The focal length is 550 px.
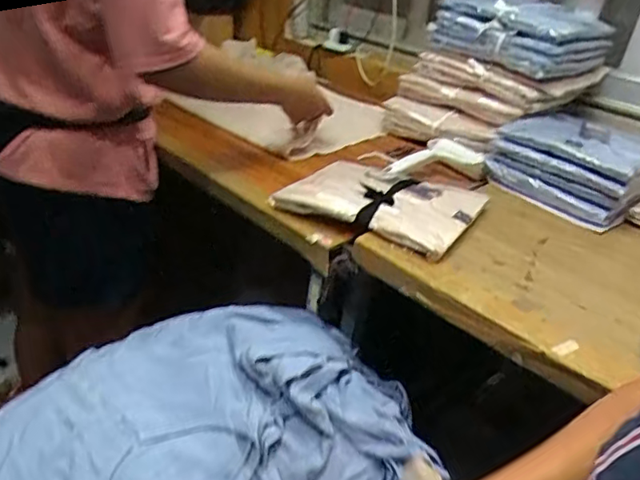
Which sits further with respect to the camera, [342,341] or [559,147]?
[559,147]

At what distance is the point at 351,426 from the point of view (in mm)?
620

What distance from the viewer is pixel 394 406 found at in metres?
0.676

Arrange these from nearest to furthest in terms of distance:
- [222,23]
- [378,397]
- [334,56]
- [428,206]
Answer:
[378,397]
[428,206]
[334,56]
[222,23]

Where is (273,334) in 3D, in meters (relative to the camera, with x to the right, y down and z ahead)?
(-0.060, 0.122, 0.699)

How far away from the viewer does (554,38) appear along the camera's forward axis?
93.9 centimetres

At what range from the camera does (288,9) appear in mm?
1490

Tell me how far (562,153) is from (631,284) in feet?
0.749

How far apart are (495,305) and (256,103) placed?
20.57 inches

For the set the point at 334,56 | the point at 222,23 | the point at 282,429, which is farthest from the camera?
the point at 222,23

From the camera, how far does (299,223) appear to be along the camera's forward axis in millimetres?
719

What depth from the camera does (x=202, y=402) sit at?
0.650 m

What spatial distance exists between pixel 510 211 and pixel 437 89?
338mm

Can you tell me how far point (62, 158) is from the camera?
2.490 feet

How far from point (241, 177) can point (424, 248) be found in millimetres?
360

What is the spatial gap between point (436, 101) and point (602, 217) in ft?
1.299

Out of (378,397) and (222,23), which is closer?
(378,397)

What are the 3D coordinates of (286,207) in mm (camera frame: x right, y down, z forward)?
(-47, -45, 750)

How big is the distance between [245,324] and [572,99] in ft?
2.486

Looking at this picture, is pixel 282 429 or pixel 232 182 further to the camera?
pixel 232 182

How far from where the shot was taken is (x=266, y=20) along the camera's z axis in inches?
57.60

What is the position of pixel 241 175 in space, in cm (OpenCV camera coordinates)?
(-13.1, -10.7, 90.1)

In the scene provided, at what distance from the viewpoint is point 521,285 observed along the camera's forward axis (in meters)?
0.657
